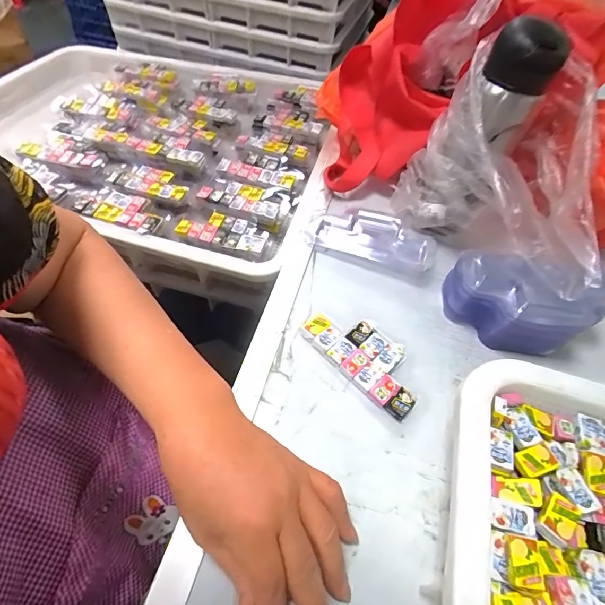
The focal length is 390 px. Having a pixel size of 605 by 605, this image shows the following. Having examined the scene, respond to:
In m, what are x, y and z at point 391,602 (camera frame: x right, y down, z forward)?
(0.058, 0.196, 0.251)

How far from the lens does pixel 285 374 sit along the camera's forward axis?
1.112 ft

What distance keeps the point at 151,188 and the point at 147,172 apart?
0.035 metres

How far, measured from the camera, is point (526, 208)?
0.322 meters

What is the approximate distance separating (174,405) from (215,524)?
0.074 meters

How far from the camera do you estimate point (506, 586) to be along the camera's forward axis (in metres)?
0.212

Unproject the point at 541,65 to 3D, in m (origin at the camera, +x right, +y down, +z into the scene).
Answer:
(0.194, -0.194, 0.314)

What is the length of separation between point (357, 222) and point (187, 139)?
0.337 metres

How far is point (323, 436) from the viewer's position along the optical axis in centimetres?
31.1

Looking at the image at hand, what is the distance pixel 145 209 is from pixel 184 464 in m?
0.411

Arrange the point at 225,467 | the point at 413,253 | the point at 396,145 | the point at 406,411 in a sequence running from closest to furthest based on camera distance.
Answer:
the point at 225,467, the point at 406,411, the point at 413,253, the point at 396,145

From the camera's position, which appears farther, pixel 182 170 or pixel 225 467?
pixel 182 170

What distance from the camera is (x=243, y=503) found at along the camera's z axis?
214mm

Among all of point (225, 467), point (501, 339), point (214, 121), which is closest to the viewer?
point (225, 467)

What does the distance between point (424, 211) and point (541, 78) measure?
0.148m

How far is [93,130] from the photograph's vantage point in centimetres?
61.2

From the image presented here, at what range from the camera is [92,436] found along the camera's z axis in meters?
0.299

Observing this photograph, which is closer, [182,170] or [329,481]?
[329,481]

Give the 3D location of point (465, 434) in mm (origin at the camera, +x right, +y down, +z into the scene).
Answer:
(110, 89, 259)

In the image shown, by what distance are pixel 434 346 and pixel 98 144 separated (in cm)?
56.9

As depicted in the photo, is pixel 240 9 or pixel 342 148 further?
pixel 240 9

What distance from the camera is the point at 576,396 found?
27.2 cm

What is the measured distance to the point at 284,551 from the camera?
21.6 cm
